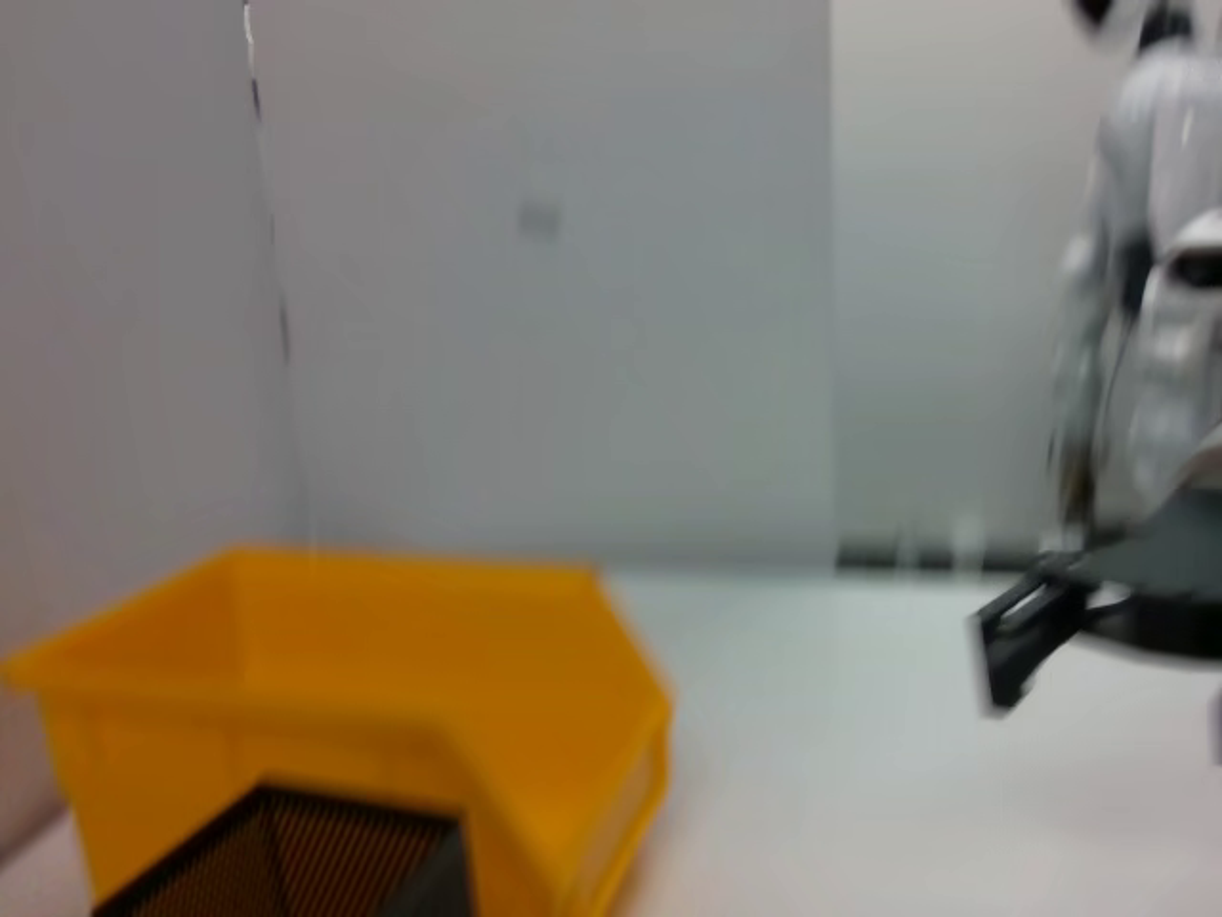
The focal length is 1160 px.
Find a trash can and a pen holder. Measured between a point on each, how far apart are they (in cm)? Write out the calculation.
Trash can: at (384, 709), depth ≈ 37.1 cm
Pen holder: at (289, 862), depth ≈ 35.5 cm
Difference in the image plane ≈ 4.9 cm
Depth difference = 37.1 − 35.5 = 1.6 cm
Distance = √(difference in the image plane² + depth difference²) = √(4.9² + 1.6²) = 5.2 cm
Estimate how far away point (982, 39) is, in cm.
235.6
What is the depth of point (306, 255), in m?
0.83
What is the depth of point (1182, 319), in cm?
167.6
